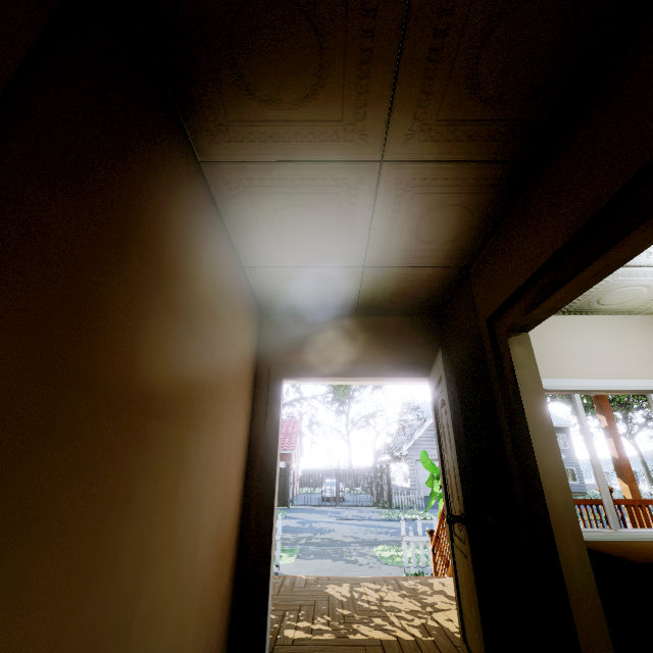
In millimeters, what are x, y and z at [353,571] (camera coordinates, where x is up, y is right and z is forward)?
(-5789, 638, 7703)

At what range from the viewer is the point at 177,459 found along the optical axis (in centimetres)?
154

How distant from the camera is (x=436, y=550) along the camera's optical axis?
517 centimetres

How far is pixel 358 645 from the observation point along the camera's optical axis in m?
2.60

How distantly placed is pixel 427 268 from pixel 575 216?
1237 mm

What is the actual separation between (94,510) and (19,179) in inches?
36.9

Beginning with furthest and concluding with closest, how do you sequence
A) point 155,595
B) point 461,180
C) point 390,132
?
point 461,180, point 390,132, point 155,595

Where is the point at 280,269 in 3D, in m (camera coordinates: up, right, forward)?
(0.47, -0.39, 2.73)

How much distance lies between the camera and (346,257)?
2.57 metres

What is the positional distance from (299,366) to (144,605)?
216 centimetres

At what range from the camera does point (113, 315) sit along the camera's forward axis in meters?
1.09

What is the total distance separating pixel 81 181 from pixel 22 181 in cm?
20

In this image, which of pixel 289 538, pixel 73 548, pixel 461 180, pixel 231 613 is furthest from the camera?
pixel 289 538

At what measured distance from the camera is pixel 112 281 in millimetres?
1082

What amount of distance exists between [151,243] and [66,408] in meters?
0.70

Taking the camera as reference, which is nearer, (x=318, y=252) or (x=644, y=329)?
(x=318, y=252)

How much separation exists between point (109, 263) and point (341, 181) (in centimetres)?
131

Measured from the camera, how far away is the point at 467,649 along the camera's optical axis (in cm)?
219

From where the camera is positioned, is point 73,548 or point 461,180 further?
point 461,180

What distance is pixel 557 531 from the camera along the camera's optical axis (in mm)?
1711

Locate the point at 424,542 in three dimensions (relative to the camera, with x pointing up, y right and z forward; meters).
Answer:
(-7.71, 3.52, 11.67)

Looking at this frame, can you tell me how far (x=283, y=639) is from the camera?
8.83 ft

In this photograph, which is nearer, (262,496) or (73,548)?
(73,548)
